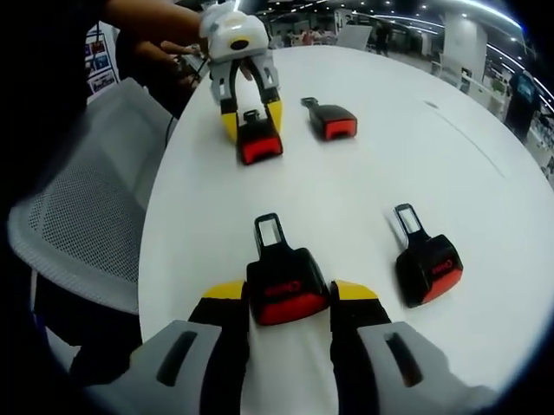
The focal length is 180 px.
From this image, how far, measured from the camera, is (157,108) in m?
0.34

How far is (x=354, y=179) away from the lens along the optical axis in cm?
17.8

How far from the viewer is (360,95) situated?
321 millimetres

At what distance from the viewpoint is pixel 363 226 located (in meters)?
0.14

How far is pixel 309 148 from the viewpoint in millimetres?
221

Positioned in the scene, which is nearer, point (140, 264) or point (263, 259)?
point (263, 259)

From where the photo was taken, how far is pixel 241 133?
222 millimetres

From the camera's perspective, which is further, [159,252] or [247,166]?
[247,166]

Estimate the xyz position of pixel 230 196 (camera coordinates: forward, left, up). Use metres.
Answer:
(0.194, 0.051, 0.012)

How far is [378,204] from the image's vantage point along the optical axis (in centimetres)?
15.5

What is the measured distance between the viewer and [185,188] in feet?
0.71

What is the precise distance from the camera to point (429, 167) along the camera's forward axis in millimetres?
170

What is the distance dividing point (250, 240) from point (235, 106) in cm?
18.4

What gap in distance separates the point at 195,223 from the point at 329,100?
33.1cm

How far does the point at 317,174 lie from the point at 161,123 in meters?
0.42

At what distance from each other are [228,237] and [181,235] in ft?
0.19

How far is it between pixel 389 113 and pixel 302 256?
31.3 centimetres

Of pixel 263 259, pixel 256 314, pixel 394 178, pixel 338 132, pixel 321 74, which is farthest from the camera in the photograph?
pixel 321 74

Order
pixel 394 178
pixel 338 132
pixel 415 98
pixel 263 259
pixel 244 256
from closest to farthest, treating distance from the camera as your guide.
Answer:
pixel 263 259 < pixel 244 256 < pixel 394 178 < pixel 338 132 < pixel 415 98

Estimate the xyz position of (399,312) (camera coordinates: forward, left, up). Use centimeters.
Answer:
(9.6, -8.9, -7.8)

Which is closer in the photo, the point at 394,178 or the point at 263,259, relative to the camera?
the point at 263,259

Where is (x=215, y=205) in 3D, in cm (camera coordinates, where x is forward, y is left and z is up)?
(18.9, 6.6, 0.2)

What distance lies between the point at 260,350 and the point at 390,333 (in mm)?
92
